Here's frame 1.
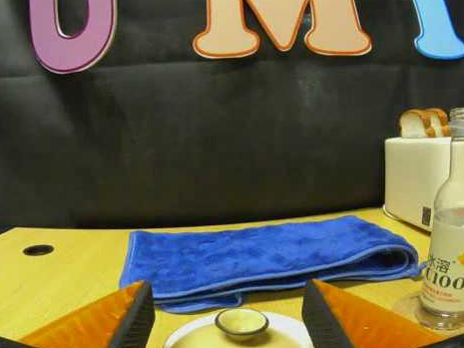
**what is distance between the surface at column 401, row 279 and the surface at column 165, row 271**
around 263 mm

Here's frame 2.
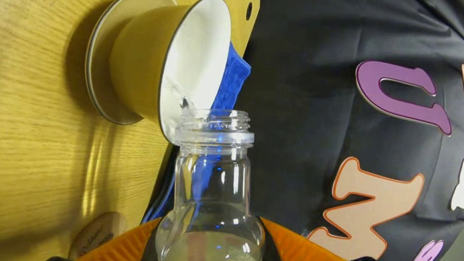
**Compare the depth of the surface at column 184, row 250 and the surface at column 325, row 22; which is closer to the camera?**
the surface at column 184, row 250

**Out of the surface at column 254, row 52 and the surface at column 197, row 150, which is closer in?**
the surface at column 197, row 150

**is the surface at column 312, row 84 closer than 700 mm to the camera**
yes

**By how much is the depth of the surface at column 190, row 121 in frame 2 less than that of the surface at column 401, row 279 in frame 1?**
202 mm

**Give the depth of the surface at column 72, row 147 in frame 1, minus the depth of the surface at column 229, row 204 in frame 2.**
467 mm

